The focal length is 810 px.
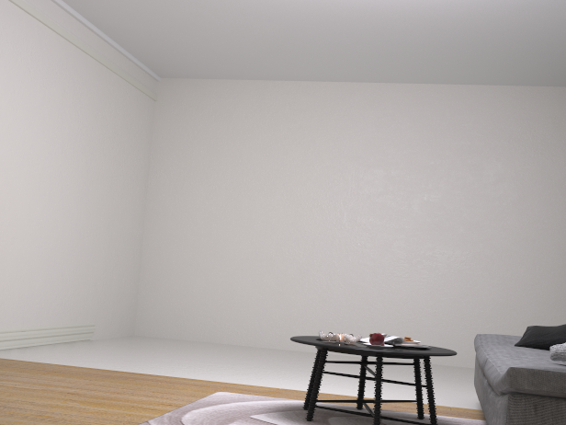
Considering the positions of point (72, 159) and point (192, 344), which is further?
point (192, 344)

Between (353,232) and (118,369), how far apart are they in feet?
13.2

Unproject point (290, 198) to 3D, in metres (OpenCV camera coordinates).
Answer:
(0.09, -0.17, 9.73)

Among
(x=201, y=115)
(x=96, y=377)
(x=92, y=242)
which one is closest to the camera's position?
(x=96, y=377)

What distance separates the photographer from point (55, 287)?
7811 millimetres

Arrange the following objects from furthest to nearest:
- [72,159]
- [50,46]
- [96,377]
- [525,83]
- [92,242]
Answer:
[525,83], [92,242], [72,159], [50,46], [96,377]

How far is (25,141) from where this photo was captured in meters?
7.11

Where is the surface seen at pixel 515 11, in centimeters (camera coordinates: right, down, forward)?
(197, -170, 700)

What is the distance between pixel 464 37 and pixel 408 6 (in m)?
0.95

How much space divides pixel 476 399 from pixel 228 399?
2.21 meters

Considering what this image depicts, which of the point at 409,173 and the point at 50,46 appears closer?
the point at 50,46

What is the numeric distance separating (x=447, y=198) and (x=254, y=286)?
8.12ft

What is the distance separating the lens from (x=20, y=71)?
698 cm

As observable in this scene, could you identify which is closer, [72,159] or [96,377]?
[96,377]

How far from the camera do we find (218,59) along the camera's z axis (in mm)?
9156

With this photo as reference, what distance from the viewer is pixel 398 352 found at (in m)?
4.19

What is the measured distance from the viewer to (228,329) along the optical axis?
9.71 meters

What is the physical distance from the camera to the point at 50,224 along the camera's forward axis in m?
7.65

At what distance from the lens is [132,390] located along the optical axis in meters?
5.10

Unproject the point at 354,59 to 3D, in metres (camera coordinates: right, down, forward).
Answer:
(0.76, -1.63, 8.77)

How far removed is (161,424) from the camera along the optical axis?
12.9ft

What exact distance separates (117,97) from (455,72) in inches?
147

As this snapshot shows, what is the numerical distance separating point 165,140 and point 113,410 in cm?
616
